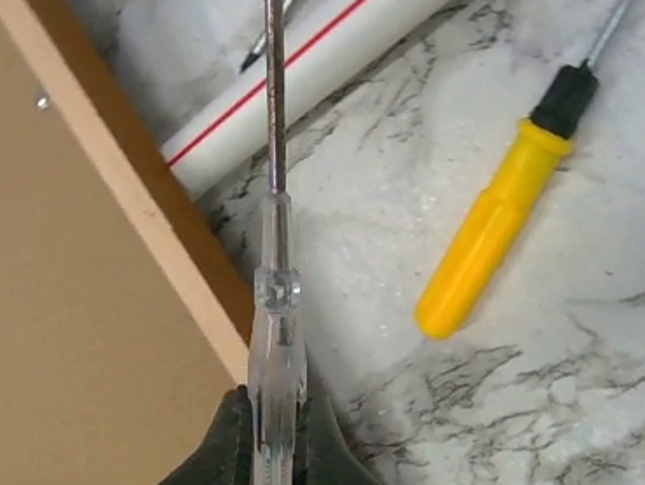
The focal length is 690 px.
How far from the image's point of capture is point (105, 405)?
0.304 m

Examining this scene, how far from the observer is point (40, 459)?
1.093 ft

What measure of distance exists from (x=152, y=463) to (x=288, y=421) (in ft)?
0.648

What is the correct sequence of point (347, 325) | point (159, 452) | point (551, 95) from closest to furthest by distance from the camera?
point (551, 95)
point (347, 325)
point (159, 452)

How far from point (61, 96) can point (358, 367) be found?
6.05 inches

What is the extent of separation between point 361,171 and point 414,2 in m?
0.064

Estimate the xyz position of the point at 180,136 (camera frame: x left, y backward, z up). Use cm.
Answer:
(5.5, -26.9, 4.0)

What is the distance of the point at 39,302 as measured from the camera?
30.3 centimetres

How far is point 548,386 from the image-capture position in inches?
9.49

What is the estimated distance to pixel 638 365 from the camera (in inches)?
8.89

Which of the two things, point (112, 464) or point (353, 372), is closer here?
point (353, 372)

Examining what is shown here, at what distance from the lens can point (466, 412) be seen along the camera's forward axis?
0.844ft

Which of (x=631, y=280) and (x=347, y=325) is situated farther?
(x=347, y=325)

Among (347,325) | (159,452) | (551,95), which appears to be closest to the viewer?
(551,95)

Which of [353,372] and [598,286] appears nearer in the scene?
[598,286]

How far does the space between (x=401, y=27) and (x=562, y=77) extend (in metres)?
0.054

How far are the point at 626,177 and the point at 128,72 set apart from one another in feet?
0.682

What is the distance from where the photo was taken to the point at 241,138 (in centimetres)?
25.8

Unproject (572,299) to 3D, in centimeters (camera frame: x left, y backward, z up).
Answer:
(-8.5, -23.3, -1.9)

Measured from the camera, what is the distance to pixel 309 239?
0.278 m

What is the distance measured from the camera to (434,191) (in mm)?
250

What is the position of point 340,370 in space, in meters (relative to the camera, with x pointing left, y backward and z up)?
(-0.008, -0.280, -0.053)

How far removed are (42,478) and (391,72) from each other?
26.1cm
